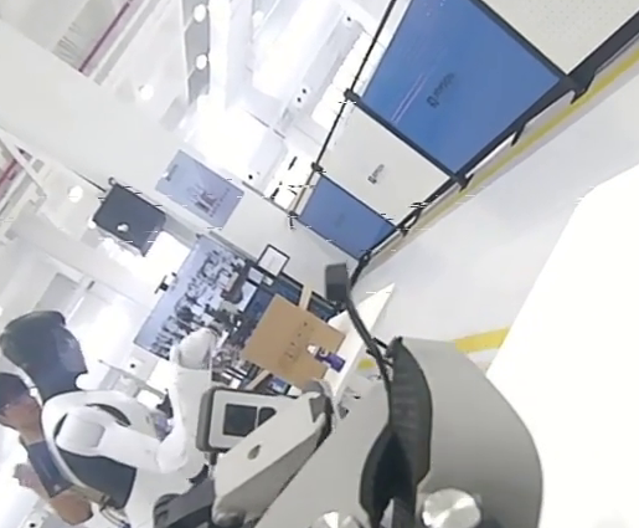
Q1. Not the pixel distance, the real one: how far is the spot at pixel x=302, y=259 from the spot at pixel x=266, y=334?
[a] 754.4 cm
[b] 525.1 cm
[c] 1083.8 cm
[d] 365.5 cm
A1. d

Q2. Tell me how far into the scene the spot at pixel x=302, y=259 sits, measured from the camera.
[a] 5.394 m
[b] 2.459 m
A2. a

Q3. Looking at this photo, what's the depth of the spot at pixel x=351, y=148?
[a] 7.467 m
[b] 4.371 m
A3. b

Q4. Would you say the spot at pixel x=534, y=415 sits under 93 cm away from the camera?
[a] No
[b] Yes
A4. b

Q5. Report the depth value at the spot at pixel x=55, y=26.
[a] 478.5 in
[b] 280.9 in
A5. b

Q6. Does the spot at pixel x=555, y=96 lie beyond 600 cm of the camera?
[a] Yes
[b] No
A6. b

